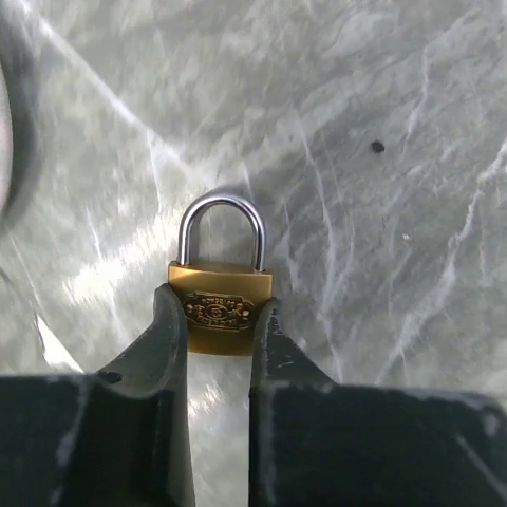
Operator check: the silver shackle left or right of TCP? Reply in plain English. To grasp the silver shackle, the jaws have to slide left.
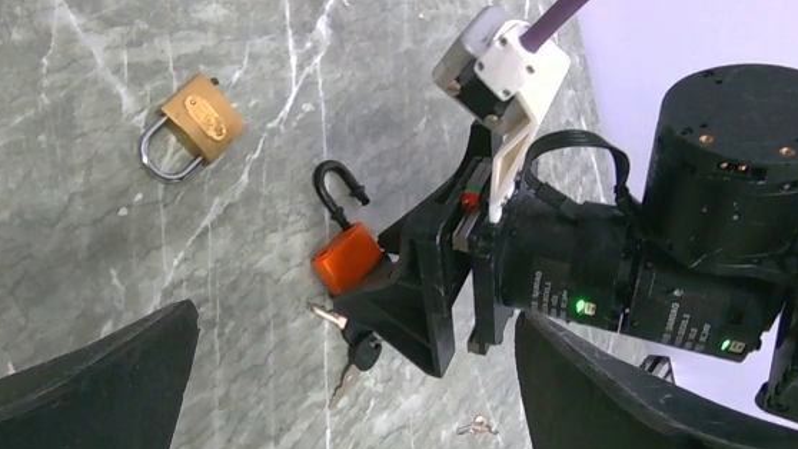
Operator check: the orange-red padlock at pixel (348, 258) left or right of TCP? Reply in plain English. To grasp the orange-red padlock at pixel (348, 258), the jaws have to slide left.
